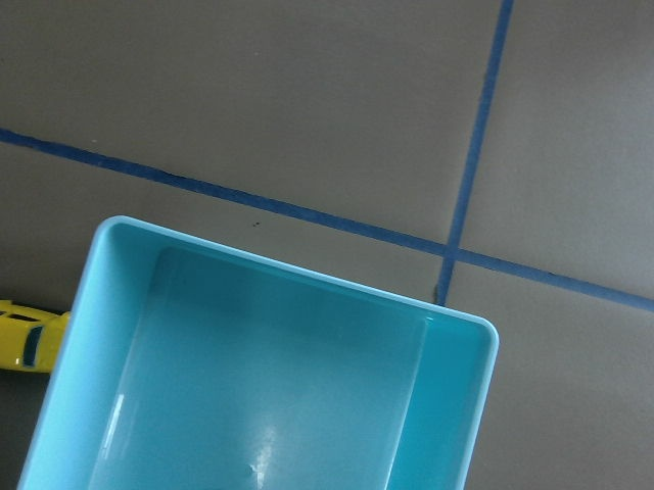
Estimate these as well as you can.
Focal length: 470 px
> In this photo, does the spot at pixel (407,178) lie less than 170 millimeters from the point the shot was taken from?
no
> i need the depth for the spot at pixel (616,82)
41.9 centimeters
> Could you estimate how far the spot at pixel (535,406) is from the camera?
39.7 centimeters
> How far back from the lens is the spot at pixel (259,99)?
39.0 centimeters
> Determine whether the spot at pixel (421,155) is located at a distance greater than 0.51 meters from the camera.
no
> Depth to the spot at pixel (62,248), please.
36.9 centimeters
